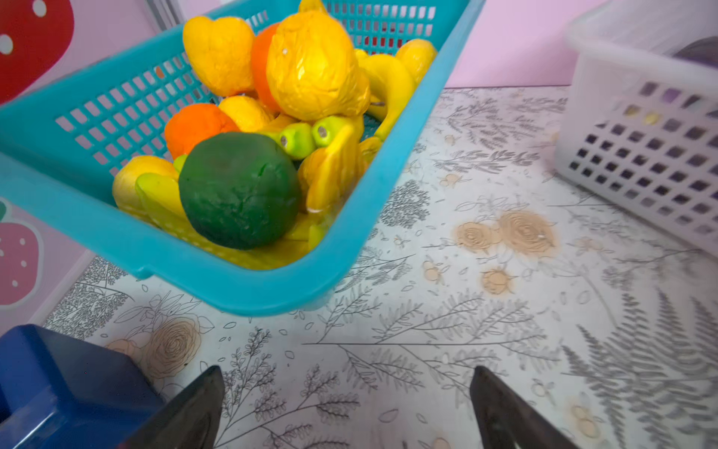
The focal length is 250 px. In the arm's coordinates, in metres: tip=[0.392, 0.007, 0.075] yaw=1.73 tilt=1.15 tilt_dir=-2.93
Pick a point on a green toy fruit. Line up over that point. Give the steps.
Green toy fruit: pixel (239, 191)
Spot straight below the gripper: (358, 407)
Offset right in the picture: about -0.051 m
Offset up in the picture: about 0.077 m
Picture right, in the arm's axes = (cos(yaw), sin(yaw)) = (cos(1.73), sin(1.73)) = (-0.159, 0.987)
Picture up, in the arm's axes = (-sin(yaw), cos(yaw)) = (-0.987, -0.159)
Move = offset right * picture right + offset up * picture up = -0.051 * (-0.159, 0.987) + 0.077 * (-0.987, -0.159) = (-0.068, -0.063) m
Target = tip + move = (0.392, 0.007) + (-0.068, -0.063) = (0.324, -0.056) m
Length of the move = sqrt((-0.068)^2 + (-0.063)^2) = 0.093 m
Lined up already (within 0.02 m)? 0.093 >= 0.02, so no
